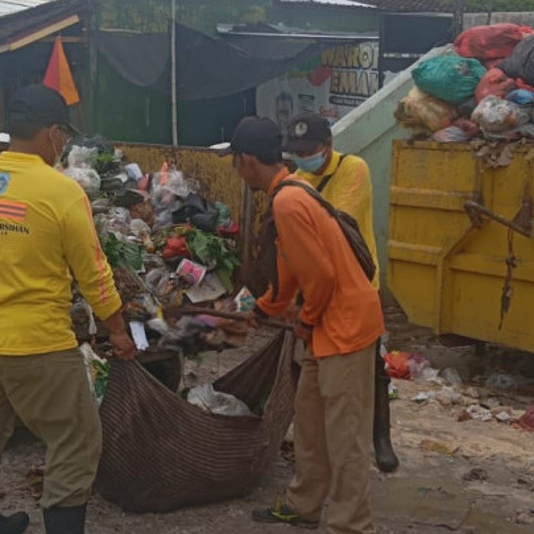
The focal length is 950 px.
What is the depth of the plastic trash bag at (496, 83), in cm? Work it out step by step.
Edge pixels: (476, 103), (508, 76)
True size ≈ 28.3 cm
Size in the image = √((508 - 476)² + (103 - 76)²) = 42 px
Distance from the camera = focal length · true size / size in the image = 950 · 28.3 / 42 = 640.1 cm
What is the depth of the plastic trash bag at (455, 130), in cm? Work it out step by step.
Edge pixels: (434, 141), (470, 119)
True size ≈ 27.7 cm
Size in the image = √((470 - 434)² + (141 - 119)²) = 42 px
Distance from the camera = focal length · true size / size in the image = 950 · 27.7 / 42 = 626.5 cm
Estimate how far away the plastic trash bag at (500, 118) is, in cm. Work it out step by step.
Edge pixels: (470, 117), (529, 117)
True size ≈ 37.2 cm
Size in the image = 529 - 470 = 59 px
Distance from the camera = focal length · true size / size in the image = 950 · 37.2 / 59 = 599.0 cm
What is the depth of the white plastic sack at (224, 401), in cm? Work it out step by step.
Edge pixels: (192, 387), (251, 416)
True size ≈ 31.6 cm
Size in the image = √((251 - 192)² + (416 - 387)²) = 66 px
Distance from the camera = focal length · true size / size in the image = 950 · 31.6 / 66 = 454.8 cm
